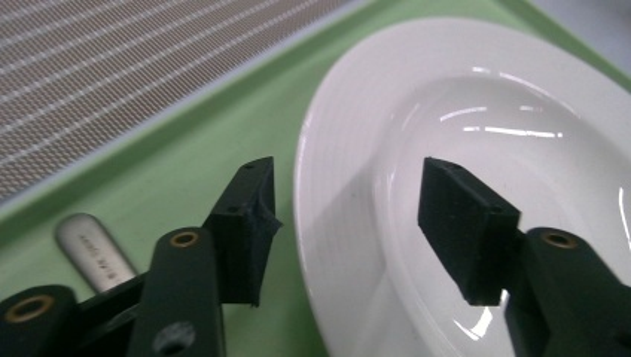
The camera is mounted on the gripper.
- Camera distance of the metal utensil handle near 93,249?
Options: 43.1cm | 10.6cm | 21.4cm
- 10.6cm
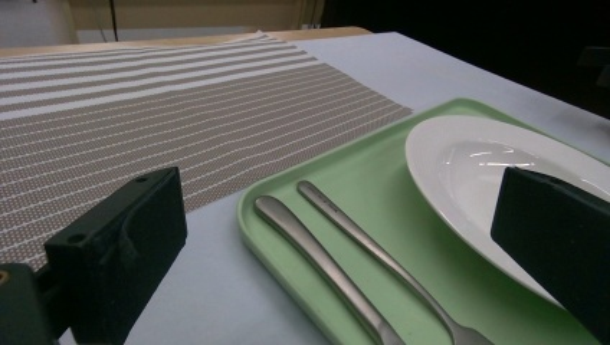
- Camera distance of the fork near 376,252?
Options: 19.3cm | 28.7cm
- 19.3cm
